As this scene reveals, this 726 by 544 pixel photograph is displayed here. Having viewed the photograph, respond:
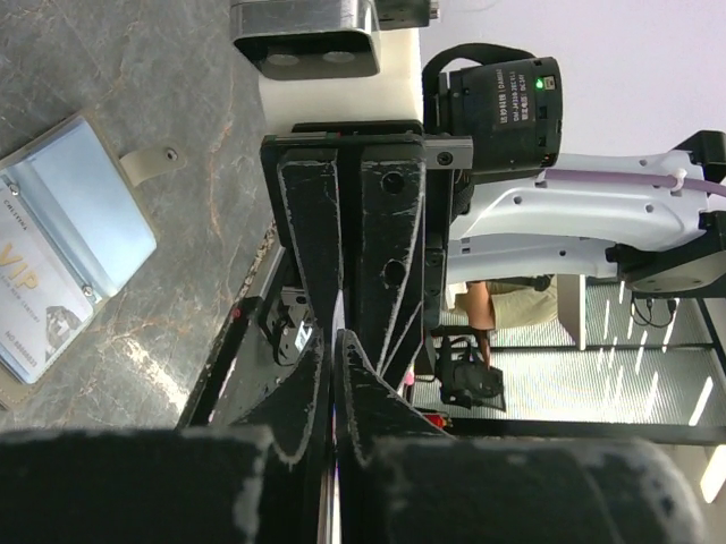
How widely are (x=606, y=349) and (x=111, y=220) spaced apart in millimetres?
4690

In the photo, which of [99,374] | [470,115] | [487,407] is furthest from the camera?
[487,407]

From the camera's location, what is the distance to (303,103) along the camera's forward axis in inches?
6.97

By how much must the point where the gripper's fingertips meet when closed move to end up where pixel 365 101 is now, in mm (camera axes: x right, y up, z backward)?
(10, 80, -27)

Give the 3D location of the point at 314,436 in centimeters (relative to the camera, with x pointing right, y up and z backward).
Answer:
(-0.7, -2.4, -7.1)

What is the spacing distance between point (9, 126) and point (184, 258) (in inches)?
6.35

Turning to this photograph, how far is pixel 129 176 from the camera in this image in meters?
0.340

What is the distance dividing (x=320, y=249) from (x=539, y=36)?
0.587 metres

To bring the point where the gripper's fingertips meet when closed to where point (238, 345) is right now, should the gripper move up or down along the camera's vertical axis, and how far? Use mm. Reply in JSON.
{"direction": "down", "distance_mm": 51}

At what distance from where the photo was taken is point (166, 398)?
0.365 metres

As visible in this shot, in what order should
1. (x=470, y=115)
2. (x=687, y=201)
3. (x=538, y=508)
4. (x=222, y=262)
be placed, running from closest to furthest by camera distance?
(x=538, y=508), (x=470, y=115), (x=687, y=201), (x=222, y=262)

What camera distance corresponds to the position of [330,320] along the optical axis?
0.184 m

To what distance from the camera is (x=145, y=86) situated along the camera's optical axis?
14.38 inches

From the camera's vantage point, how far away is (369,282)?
0.181m

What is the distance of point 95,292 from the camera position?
0.294 metres

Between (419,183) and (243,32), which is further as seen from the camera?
(419,183)

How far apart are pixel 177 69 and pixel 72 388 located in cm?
26.8

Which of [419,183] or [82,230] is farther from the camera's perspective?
[82,230]

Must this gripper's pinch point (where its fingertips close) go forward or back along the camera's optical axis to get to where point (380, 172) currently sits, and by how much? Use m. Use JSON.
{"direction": "forward", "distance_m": 0.020}

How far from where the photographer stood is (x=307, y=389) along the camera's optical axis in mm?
93

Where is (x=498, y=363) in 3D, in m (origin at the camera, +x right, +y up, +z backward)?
(1.198, -0.813, -4.426)

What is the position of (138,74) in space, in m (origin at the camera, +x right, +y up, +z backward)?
(-0.168, 0.148, -0.359)

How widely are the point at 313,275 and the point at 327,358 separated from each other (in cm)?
7.4

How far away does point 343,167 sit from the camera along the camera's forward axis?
17.8cm

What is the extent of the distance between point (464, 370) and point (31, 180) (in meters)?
4.133

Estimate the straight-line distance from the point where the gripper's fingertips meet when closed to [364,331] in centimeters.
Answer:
3.6

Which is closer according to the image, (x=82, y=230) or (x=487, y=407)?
(x=82, y=230)
